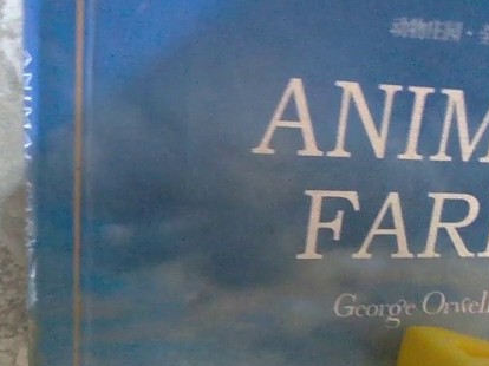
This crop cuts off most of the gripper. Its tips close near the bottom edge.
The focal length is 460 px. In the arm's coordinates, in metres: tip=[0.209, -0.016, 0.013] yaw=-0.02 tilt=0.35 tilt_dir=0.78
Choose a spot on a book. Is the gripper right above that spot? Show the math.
Book: pixel (291, 102)
Spot straight below the gripper: (186, 351)
Error right in the picture ≈ 0.016 m
Error up in the picture ≈ 0.049 m
Picture right, in the arm's axes = (cos(yaw), sin(yaw)) = (cos(-0.02), sin(-0.02)) = (1.000, -0.020)
Picture up, in the arm's axes = (-sin(yaw), cos(yaw)) = (0.020, 1.000)
Move = error right × picture right + error up × picture up = 0.016 × (1.000, -0.020) + 0.049 × (0.020, 1.000) = (0.017, 0.049) m
Goal = tip + move = (0.209, -0.016) + (0.017, 0.049) = (0.226, 0.033) m
Distance to move = √(0.017² + 0.049²) = 0.052 m
Lined up (within 0.02 m)? 0.052 ≥ 0.02, so no
